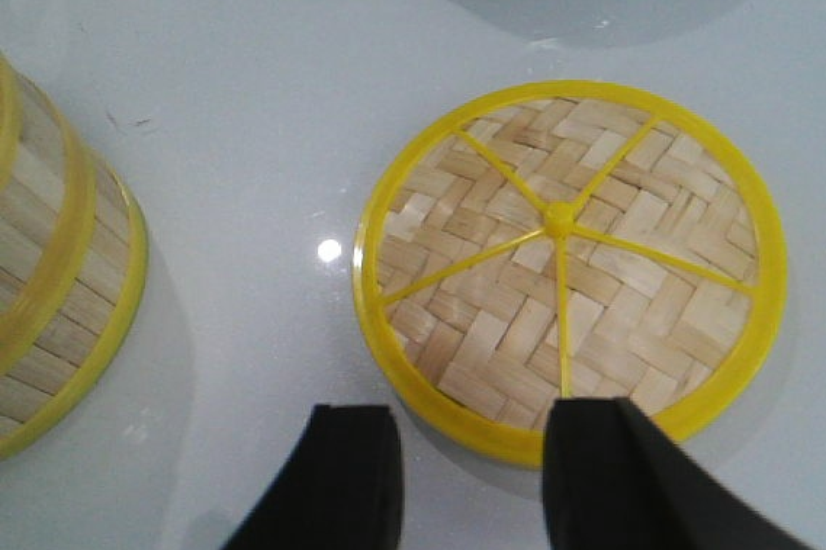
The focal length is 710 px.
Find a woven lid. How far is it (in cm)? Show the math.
Pixel: (569, 240)
Edge pixels: (357, 306), (780, 230)
Size in pixels = sqrt((780 - 357)**2 + (306 - 230)**2) = 430 px
True size ~ 21.6 cm
Distance = focal length * true size / size in pixels = 710 * 21.6 / 430 = 35.7 cm
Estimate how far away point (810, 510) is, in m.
0.319
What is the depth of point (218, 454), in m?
0.358
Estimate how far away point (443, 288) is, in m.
0.353
